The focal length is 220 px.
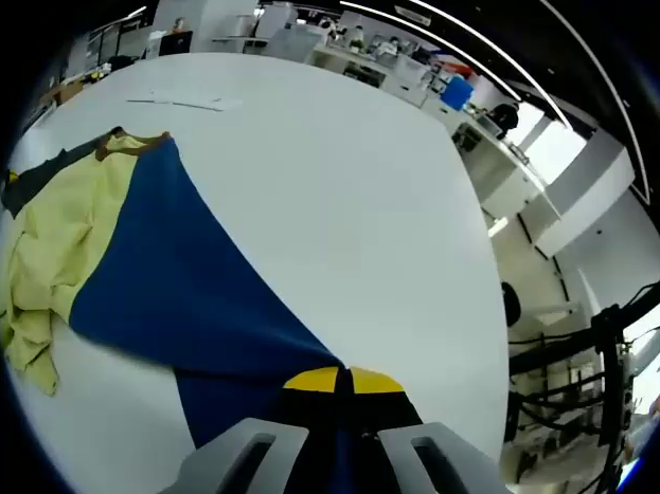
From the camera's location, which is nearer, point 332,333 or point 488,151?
point 332,333

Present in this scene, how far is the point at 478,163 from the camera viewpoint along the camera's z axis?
7.775 ft

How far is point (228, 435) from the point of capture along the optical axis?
45 millimetres

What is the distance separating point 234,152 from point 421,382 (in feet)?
0.865

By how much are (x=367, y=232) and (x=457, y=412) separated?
17.0cm

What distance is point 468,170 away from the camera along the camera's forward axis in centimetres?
254.3

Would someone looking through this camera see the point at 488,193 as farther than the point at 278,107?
Yes

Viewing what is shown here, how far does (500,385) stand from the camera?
0.139 m

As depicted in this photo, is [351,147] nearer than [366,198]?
No

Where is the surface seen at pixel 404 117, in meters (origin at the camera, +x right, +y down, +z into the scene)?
(0.183, -0.333, 0.483)

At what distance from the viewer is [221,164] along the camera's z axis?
0.618ft

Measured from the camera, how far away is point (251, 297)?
4.93 inches

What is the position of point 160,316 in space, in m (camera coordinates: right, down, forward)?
(-0.097, 0.037, 0.096)

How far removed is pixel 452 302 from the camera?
178 millimetres

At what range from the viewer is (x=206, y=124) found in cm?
22.5

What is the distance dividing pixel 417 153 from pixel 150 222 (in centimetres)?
39.1

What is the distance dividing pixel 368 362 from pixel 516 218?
4101 mm

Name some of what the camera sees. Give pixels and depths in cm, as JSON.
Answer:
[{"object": "white table", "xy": [337, 194], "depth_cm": 21.0}]
